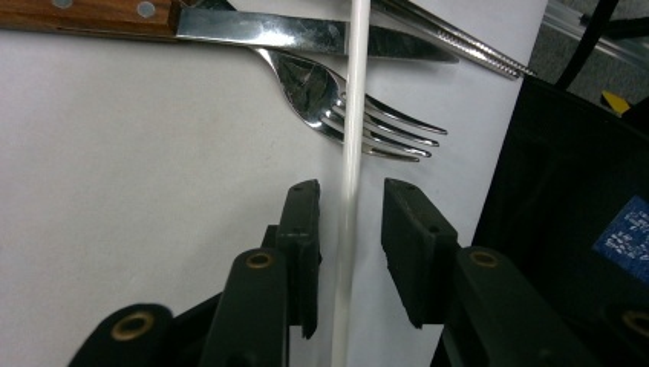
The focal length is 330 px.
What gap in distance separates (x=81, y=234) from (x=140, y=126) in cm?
4.1

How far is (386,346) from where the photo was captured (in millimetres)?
111

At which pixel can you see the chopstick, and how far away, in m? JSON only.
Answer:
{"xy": [352, 153], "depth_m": 0.117}

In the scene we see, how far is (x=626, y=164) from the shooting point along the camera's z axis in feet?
0.653

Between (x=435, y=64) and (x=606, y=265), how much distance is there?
0.130m

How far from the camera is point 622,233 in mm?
169

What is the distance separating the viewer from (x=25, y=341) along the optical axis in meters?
0.099

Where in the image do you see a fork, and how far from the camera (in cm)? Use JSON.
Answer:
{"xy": [337, 98], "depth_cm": 12.5}

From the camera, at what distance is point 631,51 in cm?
104.1

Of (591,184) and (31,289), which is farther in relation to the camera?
(591,184)

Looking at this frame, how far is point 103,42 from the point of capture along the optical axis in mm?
123

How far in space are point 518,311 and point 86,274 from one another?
0.391ft

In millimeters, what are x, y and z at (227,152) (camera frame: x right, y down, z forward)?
(-34, -11, 120)

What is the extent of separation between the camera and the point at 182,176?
116mm

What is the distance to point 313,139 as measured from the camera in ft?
0.409

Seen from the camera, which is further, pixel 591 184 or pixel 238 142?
pixel 591 184

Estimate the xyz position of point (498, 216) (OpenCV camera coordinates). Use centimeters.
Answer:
(10.3, 2.0, 19.4)

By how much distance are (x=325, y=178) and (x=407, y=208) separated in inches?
1.74
